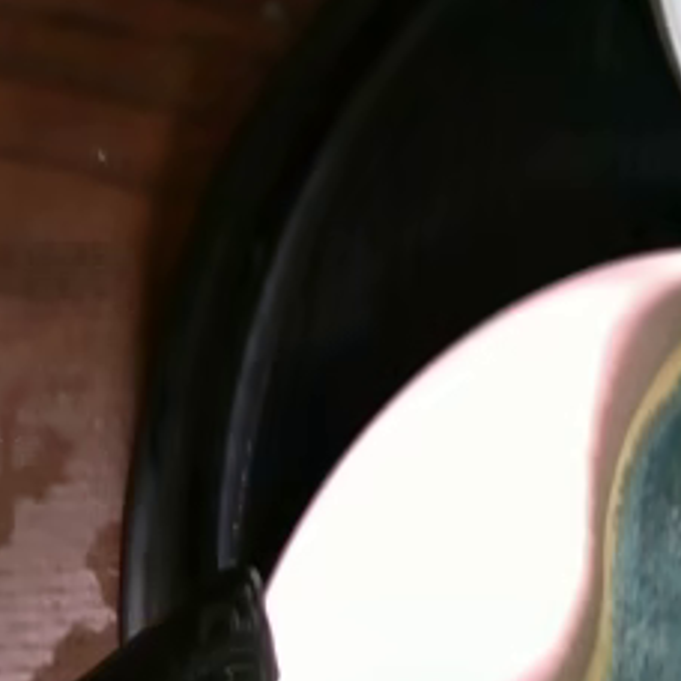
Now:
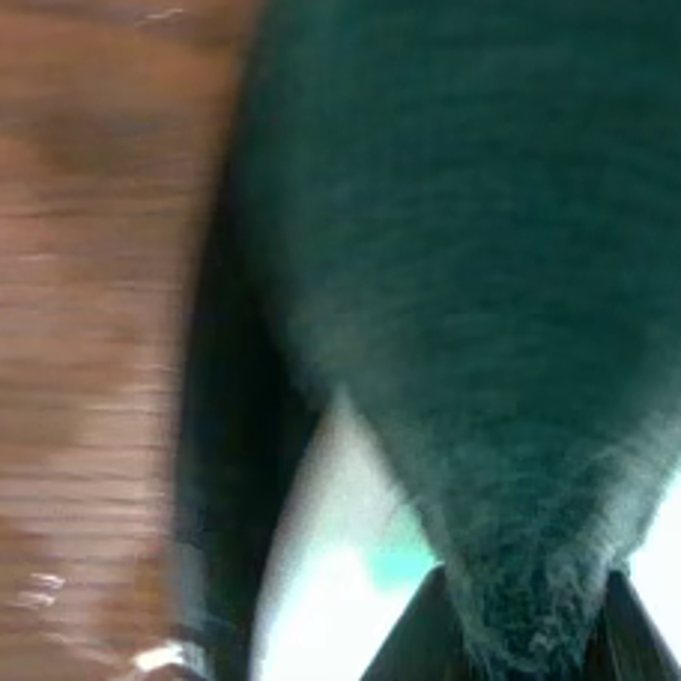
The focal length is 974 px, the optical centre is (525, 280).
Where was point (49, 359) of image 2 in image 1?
out of view
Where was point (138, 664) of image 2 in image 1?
out of view
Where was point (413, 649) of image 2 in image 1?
on the gripper
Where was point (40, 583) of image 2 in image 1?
out of view
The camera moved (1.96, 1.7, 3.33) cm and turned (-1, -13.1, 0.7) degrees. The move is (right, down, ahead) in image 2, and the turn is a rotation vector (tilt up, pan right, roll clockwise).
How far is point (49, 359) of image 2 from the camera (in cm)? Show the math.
Same point in image 1: out of view, so can't triangulate
Estimated depth ≈ 14.4 cm
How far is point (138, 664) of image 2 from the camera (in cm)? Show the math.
Same point in image 1: out of view, so can't triangulate
Estimated depth ≈ 14.8 cm
